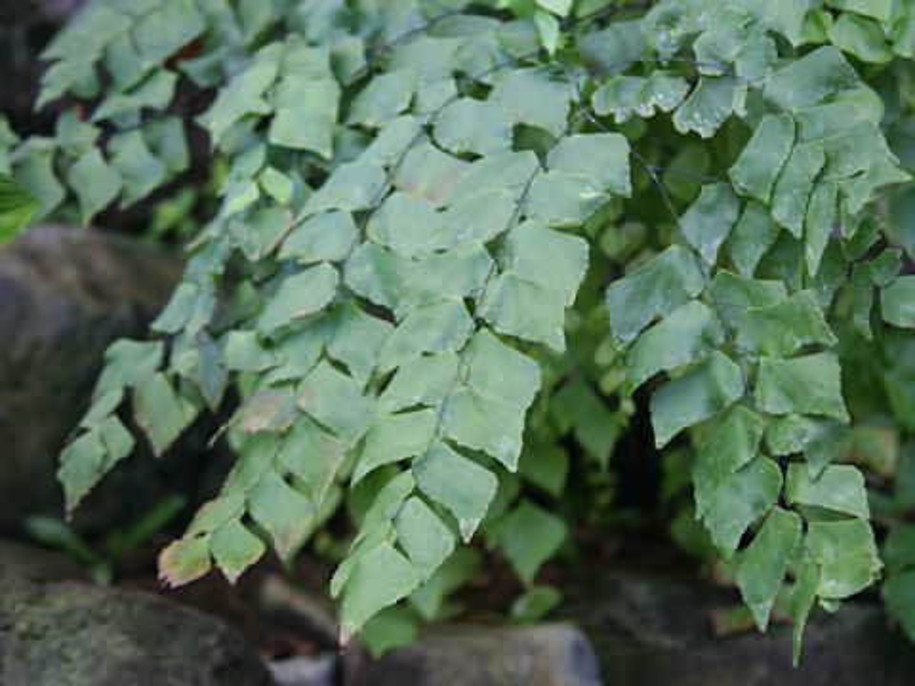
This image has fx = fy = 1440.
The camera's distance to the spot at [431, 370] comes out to 0.367 m.
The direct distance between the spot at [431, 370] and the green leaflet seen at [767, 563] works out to 0.097 m.
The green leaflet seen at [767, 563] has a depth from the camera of 0.358 m.
